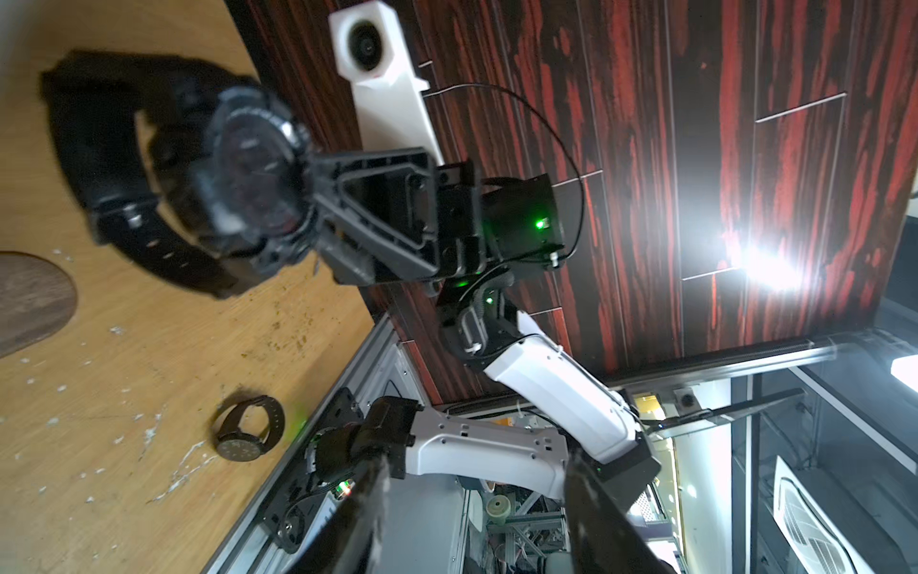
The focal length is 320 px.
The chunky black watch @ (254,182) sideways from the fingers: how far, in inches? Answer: It's 2.4 inches left.
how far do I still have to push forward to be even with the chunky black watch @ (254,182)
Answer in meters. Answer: Around 0.031 meters forward.
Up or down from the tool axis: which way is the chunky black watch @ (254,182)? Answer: It's up.
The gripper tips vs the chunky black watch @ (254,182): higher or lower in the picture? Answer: In the picture, the gripper tips appear lower than the chunky black watch @ (254,182).
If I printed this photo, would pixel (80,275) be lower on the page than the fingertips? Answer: No.
